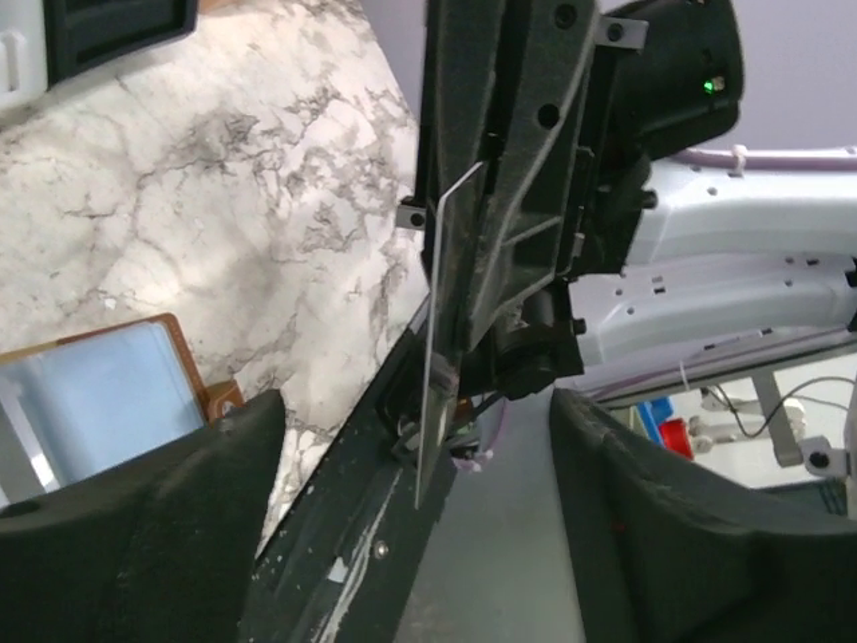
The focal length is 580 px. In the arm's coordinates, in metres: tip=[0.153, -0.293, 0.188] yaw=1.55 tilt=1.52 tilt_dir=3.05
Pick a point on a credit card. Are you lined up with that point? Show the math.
Credit card: pixel (447, 308)
Where the gripper would land if lowered vertically: (29, 511)
Offset right in the picture ≈ 0.007 m
Offset up in the picture ≈ 0.032 m
Picture right, in the arm's axes = (cos(yaw), sin(yaw)) = (cos(1.55), sin(1.55)) = (0.021, 1.000)
Picture up, in the arm's axes = (-sin(yaw), cos(yaw)) = (-1.000, 0.021)
Move = offset right × picture right + offset up × picture up = 0.007 × (0.021, 1.000) + 0.032 × (-1.000, 0.021) = (-0.032, 0.008) m
Goal = tip + move = (0.153, -0.293) + (-0.032, 0.008) = (0.121, -0.285) m
Distance to move = √((-0.032)² + 0.008²) = 0.033 m
Lined up (within 0.02 m)? 0.033 ≥ 0.02, so no
